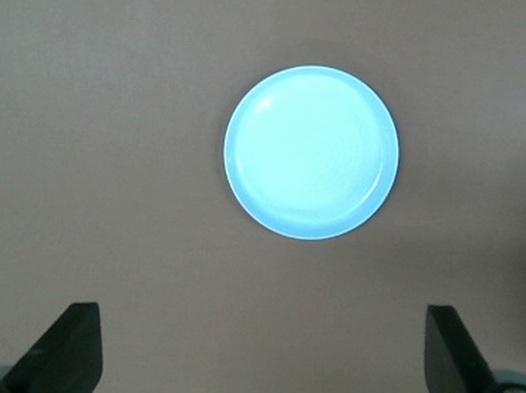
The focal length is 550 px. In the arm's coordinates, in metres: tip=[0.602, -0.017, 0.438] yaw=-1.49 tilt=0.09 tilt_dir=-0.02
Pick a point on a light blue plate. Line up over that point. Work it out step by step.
Light blue plate: pixel (310, 149)
Spot straight below the gripper: (285, 187)
Offset right in the picture ≈ 0.028 m
Offset up in the picture ≈ 0.041 m
Picture right, in the arm's axes = (cos(yaw), sin(yaw)) = (cos(-1.49), sin(-1.49)) = (0.081, -0.997)
Picture up, in the arm's axes = (-sin(yaw), cos(yaw)) = (0.997, 0.081)
Move = offset right × picture right + offset up × picture up = 0.028 × (0.081, -0.997) + 0.041 × (0.997, 0.081) = (0.043, -0.025) m
Goal = tip + move = (0.602, -0.017) + (0.043, -0.025) = (0.645, -0.042) m
Length of the move = √(0.043² + (-0.025)²) = 0.050 m
Already lined up (within 0.02 m)? 0.050 ≥ 0.02, so no
